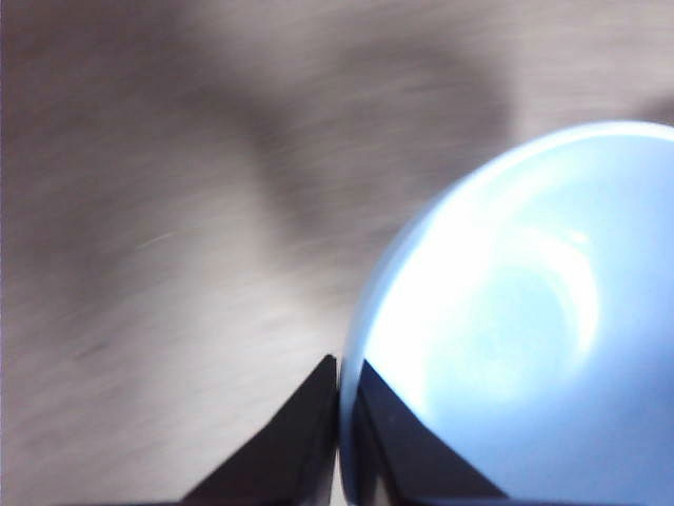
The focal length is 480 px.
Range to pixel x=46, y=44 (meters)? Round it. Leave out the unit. 0.17
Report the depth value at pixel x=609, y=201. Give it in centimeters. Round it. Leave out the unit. 15
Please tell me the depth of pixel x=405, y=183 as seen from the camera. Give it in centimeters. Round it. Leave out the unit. 23
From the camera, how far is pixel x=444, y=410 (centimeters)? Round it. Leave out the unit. 17
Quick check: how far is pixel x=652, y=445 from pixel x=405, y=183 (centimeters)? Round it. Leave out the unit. 14
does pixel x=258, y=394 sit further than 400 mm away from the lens no
